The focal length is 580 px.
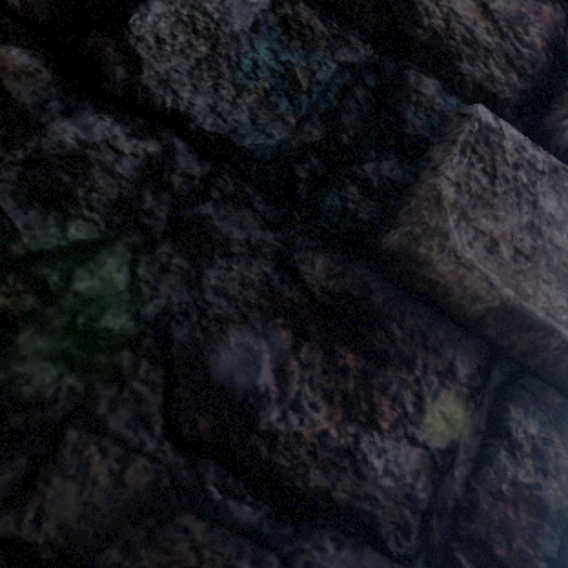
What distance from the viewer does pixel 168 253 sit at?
0.88 meters

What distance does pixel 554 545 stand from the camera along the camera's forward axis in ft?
2.59

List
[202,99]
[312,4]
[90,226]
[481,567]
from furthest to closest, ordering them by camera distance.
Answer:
[312,4], [202,99], [90,226], [481,567]

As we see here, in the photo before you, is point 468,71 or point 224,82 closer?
point 224,82

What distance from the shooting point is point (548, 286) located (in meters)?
0.92

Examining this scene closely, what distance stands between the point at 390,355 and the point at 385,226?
0.70 ft

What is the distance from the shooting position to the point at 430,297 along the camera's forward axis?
0.91 m

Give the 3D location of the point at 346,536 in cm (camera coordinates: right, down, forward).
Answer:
(8, 34, 74)

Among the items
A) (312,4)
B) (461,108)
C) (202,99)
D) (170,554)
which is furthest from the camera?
(312,4)

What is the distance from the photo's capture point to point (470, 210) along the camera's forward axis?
3.11ft

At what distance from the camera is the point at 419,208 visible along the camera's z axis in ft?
3.06

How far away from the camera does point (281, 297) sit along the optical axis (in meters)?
0.89

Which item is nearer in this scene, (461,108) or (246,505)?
(246,505)

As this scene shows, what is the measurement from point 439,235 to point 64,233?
21.2 inches

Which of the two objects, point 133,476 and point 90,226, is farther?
point 90,226

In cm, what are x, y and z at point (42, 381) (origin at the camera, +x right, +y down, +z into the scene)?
(-30, 13, 77)

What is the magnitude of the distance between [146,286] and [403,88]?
604 millimetres

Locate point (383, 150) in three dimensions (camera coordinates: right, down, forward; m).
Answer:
(0.18, -0.22, 1.05)

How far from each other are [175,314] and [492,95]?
29.8 inches

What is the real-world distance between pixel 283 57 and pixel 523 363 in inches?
25.9

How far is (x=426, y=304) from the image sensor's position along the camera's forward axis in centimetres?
93

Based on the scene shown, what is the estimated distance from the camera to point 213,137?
3.23ft

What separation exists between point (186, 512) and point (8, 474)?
0.69 ft
